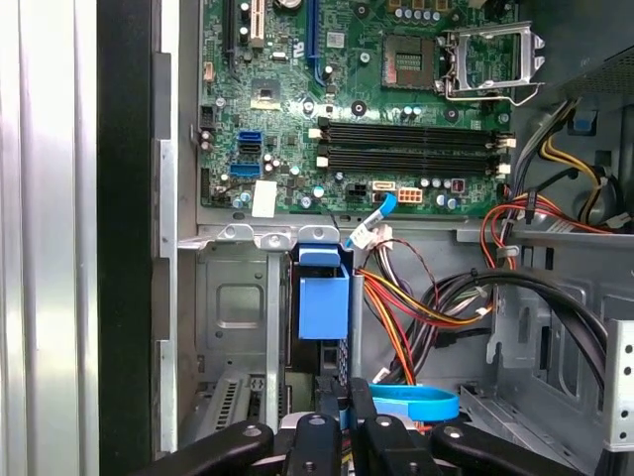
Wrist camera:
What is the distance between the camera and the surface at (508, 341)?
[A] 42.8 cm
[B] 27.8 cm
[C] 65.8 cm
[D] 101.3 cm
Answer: B
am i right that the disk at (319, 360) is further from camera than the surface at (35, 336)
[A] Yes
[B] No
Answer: A
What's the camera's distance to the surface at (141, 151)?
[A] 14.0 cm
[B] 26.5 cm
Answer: A
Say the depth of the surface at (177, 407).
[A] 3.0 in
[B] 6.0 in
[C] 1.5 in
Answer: B
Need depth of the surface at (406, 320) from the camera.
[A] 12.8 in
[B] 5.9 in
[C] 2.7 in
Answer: A
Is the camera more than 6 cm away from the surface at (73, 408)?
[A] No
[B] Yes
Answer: B
